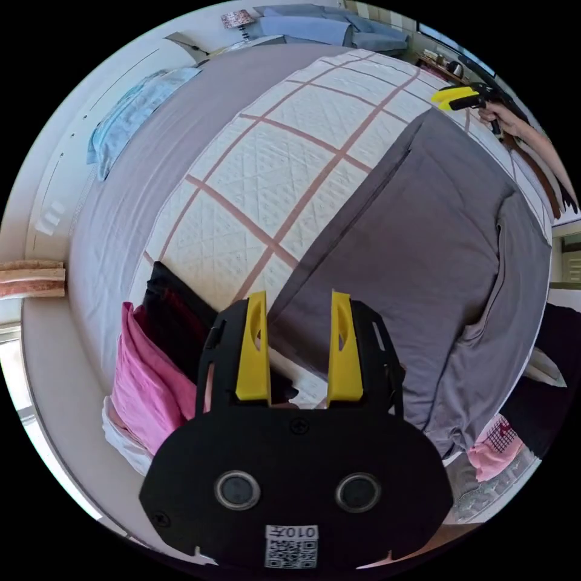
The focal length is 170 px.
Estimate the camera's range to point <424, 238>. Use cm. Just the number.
15.8
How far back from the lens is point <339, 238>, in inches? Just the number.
7.0
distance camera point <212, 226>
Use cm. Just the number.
20.5
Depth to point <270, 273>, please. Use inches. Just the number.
7.6
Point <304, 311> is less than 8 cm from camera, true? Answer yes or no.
No
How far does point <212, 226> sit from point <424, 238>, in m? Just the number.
0.270
